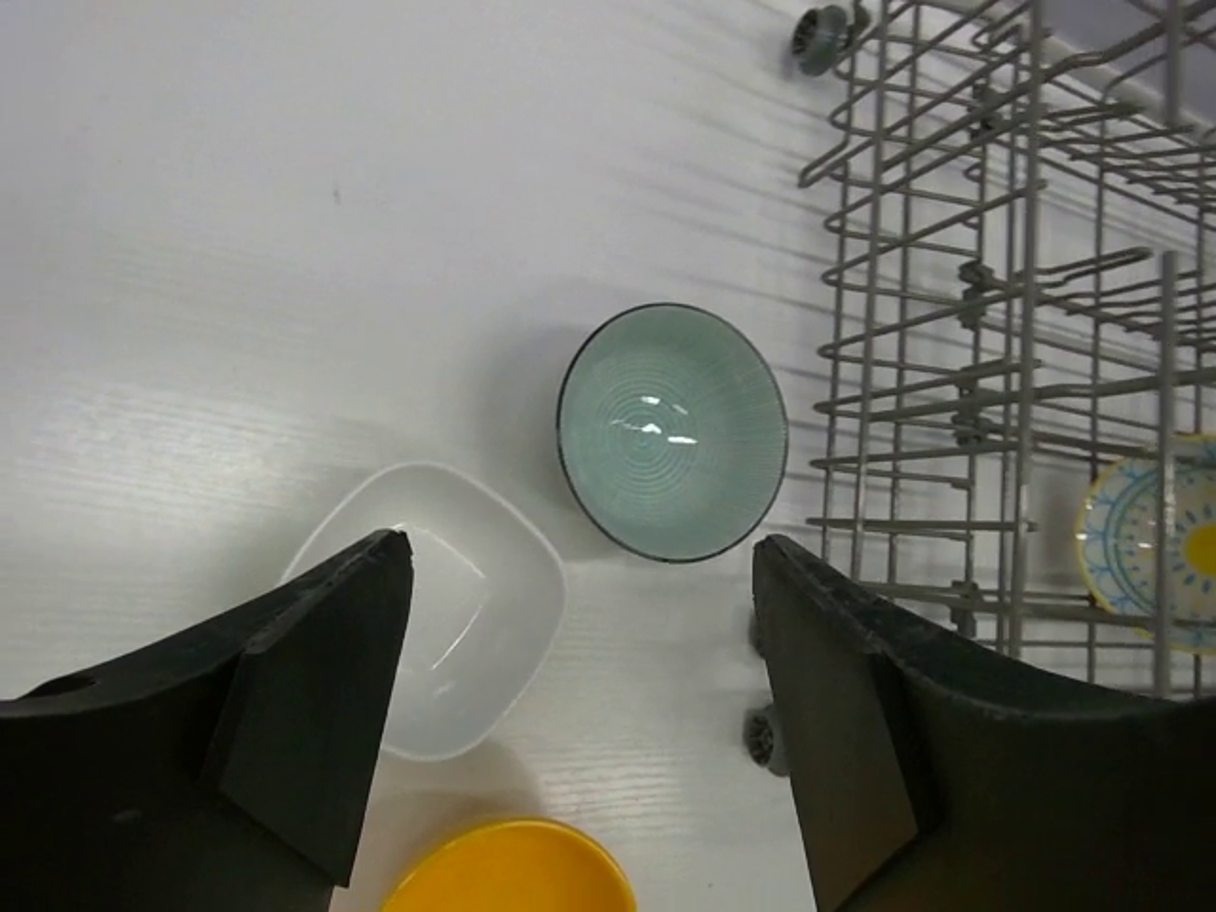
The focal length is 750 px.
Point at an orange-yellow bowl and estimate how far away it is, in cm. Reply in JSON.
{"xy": [504, 865], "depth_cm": 30.3}
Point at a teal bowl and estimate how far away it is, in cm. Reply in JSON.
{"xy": [673, 428], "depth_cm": 36.1}
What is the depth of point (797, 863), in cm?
39.2
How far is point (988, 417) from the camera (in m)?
0.458
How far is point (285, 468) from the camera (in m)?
0.309
